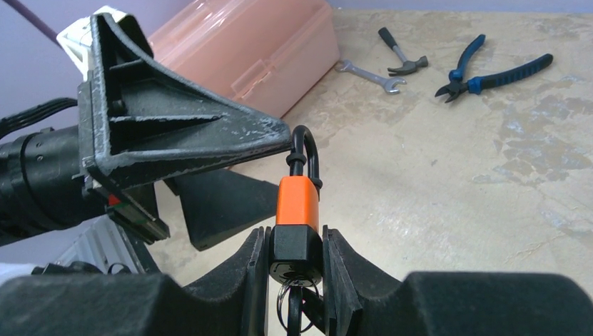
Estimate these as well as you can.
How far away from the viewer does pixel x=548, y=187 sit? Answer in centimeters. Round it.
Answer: 33 cm
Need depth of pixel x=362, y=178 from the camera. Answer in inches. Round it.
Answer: 17 in
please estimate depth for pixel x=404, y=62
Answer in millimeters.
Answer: 534 mm
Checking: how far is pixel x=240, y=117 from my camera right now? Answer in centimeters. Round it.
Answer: 15 cm
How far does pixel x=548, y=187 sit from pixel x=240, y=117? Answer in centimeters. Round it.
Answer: 35 cm
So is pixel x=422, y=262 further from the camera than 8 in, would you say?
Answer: yes
